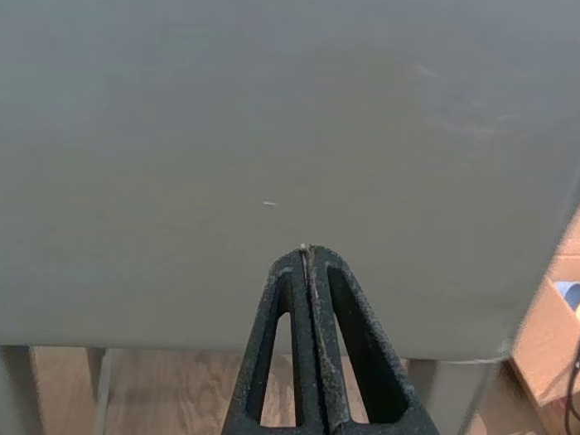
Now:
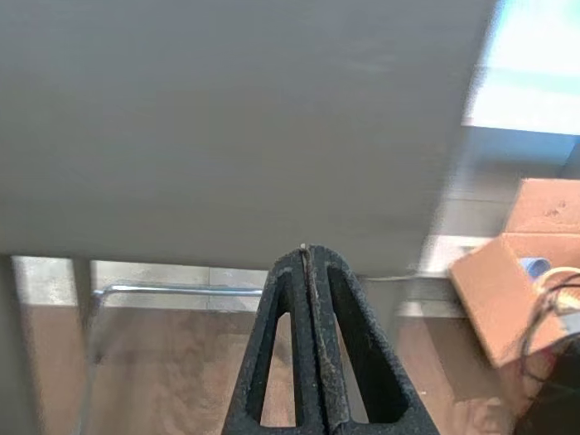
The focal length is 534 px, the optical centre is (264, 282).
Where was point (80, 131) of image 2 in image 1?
[112, 209]
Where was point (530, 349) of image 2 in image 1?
[575, 387]
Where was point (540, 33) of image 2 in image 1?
hidden
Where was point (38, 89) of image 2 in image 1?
[59, 162]
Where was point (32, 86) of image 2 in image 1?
[51, 158]
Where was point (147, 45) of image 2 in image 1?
[202, 106]
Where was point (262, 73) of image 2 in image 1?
[346, 138]
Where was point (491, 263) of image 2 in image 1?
hidden
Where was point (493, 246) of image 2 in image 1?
hidden
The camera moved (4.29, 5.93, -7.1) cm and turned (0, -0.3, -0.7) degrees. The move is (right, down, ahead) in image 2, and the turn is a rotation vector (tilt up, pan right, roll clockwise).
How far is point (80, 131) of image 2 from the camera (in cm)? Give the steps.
Same point in image 1: (112, 209)
Lens distortion: small
With the camera's turn undone = (112, 209) rotated by (0, 0.3, 0.7) degrees = (116, 207)
Shift in y = 207 - 131 = 76 px
Pixels from centre = 207 - 282 = -75 px
Depth = (focal length * move down - pixels from centre * move ahead) / shift = (534 * 5.93 - (-75) * (-7.1)) / 76 = (3166.62 - 532.5) / 76 = 2634.12 / 76 = 34.7 cm
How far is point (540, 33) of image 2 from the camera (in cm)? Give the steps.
Same point in image 1: hidden, so can't triangulate
Depth ~ 121.7 cm
